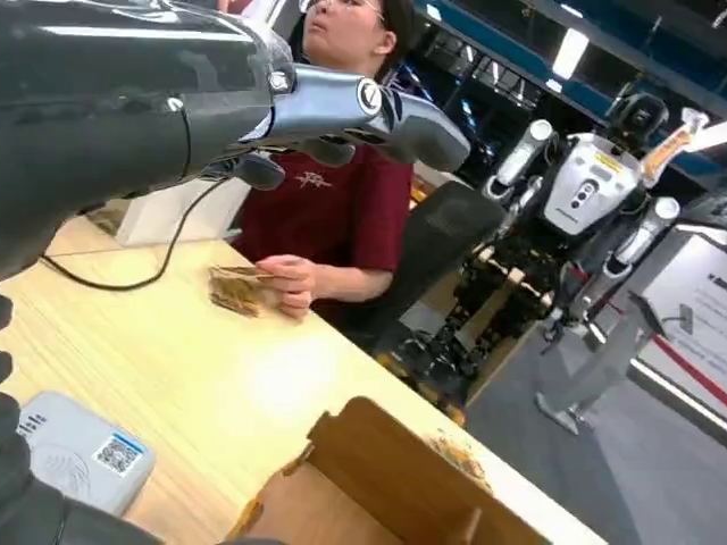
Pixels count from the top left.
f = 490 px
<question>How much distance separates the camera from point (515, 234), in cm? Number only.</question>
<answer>231.0</answer>
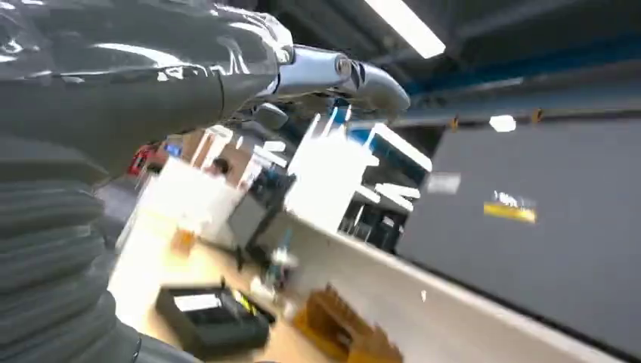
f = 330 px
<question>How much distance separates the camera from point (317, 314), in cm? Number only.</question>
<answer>71.7</answer>
